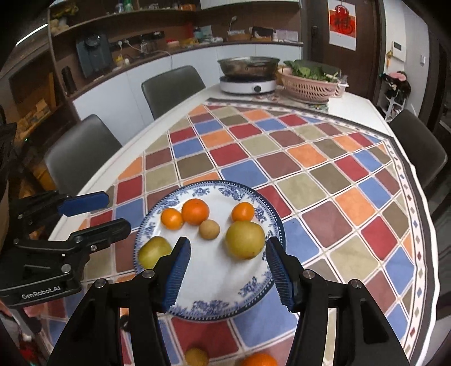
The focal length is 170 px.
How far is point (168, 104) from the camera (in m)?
0.728
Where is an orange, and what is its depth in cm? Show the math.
Location: (194, 210)
Edges: (182, 207), (208, 216)
Size in pixels = √((208 − 182)² + (216 − 207)²) = 28 px
Actual size ≈ 4.0 cm
Depth = focal length × actual size ÷ size in pixels = 170 × 4.0 ÷ 28 = 24.3 cm
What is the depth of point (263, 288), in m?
0.176
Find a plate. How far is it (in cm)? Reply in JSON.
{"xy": [221, 286], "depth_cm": 19.3}
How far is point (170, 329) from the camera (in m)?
0.160
